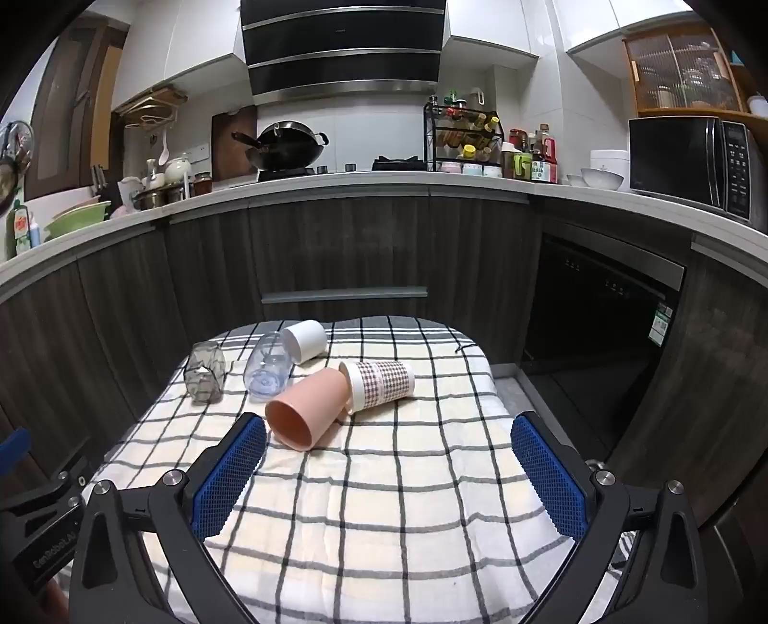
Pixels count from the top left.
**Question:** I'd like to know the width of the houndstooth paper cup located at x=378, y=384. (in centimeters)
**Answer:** Somewhere near 6.0 centimeters.

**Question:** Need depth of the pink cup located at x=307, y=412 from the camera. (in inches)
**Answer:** 12.1 inches, roughly.

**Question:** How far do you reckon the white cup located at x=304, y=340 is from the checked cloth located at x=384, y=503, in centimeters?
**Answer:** Around 30.0 centimeters, point to point.

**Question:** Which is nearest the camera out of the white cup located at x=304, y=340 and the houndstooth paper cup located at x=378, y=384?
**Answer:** The houndstooth paper cup is nearer.

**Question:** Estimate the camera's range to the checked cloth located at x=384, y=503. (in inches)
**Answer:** Roughly 10.5 inches from the viewpoint.

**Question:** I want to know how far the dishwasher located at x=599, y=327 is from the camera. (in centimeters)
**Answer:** Looks like 64.2 centimeters.

